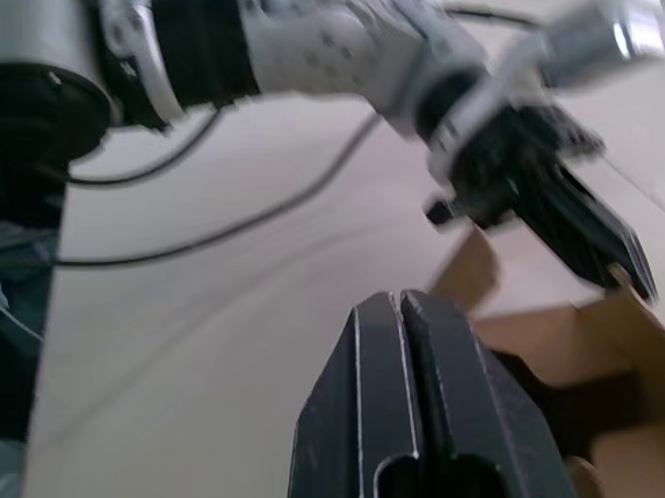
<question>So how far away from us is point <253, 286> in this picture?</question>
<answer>318 mm</answer>
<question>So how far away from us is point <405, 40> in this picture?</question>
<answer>248 mm</answer>
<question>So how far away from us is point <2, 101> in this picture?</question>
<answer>222 mm</answer>
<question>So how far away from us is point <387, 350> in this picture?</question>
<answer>71 mm</answer>
